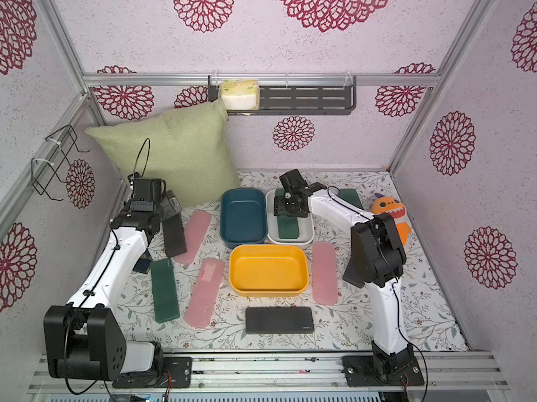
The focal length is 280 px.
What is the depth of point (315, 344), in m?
0.806
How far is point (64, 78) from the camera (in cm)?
88.4
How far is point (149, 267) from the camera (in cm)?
94.9
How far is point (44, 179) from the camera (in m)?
0.738
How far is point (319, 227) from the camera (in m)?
1.057
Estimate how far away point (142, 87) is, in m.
0.987
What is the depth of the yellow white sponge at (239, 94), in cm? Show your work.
Physical size ≈ 12.2 cm
Edges: (220, 94), (258, 94)
Size in pixels = 258 - 220 = 38 px
Depth = focal length · physical size / size in pixels = 280 · 12.2 / 38 = 89.9 cm
